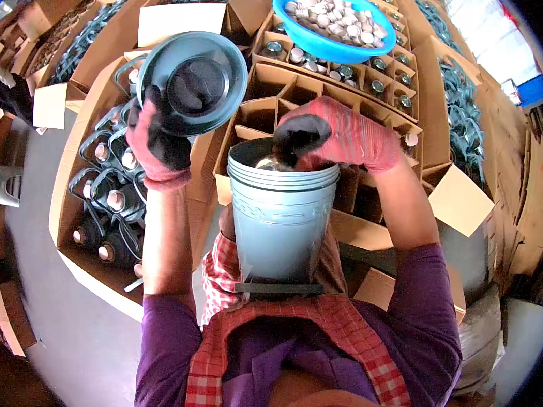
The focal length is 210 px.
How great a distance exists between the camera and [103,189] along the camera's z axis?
1.607ft

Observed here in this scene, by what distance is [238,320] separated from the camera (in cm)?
22.3

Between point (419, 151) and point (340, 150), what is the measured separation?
0.556 metres

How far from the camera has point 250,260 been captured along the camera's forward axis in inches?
10.79

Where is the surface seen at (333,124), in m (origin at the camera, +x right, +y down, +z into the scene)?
(0.064, -0.078, 0.195)

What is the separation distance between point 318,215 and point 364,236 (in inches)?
18.97

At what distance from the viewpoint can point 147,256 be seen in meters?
0.256

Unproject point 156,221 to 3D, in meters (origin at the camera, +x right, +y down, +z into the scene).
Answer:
(-0.148, 0.023, 0.244)

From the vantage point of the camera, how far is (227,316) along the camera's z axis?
0.254m

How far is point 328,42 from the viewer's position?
0.439 meters

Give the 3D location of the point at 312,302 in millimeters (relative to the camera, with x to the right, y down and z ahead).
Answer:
(63, 145, 284)

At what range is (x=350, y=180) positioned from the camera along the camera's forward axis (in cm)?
51.0

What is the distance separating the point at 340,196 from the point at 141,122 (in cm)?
49.0

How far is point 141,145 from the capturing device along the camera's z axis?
191mm

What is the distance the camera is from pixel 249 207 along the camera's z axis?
0.709ft

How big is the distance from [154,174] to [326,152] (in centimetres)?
18.9
